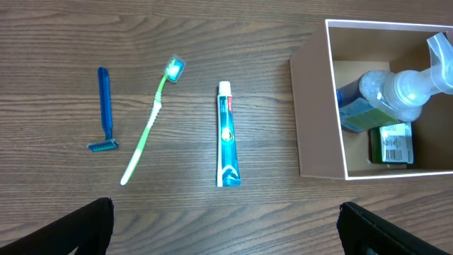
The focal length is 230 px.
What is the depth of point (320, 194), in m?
0.336
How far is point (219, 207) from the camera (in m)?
0.311
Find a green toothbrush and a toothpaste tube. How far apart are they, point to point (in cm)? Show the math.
Green toothbrush: pixel (173, 69), depth ≈ 32.3 cm
Toothpaste tube: pixel (228, 176), depth ≈ 30.9 cm
Gap across the image ≈ 16.6 cm
Depth gap = 32.3 - 30.9 = 1.4 cm
Total distance = √(gap across the image² + depth gap²) = √(16.6² + 1.4²) = 16.7 cm
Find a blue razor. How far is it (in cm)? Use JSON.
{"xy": [109, 144], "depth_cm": 29.0}
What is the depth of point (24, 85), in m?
0.299
